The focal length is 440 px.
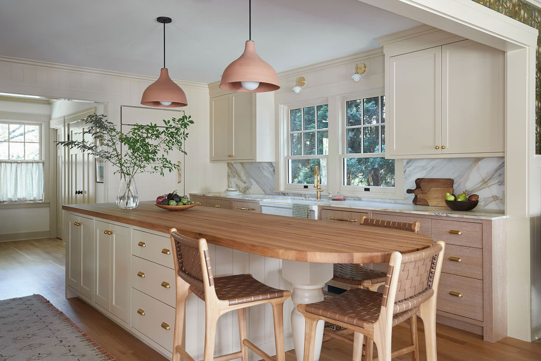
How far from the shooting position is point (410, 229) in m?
2.53

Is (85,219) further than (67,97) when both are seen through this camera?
No

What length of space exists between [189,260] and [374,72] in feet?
10.4

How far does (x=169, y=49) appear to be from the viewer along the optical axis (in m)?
4.55

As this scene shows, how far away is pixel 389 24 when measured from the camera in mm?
3666

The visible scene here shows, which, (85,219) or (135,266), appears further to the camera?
(85,219)

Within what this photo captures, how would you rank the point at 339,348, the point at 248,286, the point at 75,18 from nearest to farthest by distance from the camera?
the point at 248,286 < the point at 339,348 < the point at 75,18

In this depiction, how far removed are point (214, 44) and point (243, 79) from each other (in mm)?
1922

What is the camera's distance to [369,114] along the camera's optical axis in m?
4.66

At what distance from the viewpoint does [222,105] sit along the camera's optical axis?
20.5 feet

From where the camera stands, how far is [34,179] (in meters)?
7.65

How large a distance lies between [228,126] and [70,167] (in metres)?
2.86

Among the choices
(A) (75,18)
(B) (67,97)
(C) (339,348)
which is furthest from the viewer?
(B) (67,97)

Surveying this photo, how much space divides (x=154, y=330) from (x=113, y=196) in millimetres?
3356

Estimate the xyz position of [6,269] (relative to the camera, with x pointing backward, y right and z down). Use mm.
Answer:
(-5336, -3203, 1075)

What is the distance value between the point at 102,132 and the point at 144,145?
7.70 feet

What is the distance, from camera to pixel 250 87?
9.36 feet

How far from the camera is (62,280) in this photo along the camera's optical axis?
15.9 feet

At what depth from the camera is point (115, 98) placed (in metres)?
5.71

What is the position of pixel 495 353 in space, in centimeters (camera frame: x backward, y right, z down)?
(-291, 148, 114)

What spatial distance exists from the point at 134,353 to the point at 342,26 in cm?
300

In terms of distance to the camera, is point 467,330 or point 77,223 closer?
point 467,330

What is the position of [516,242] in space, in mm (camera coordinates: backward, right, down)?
(-3205, 1793, 454)
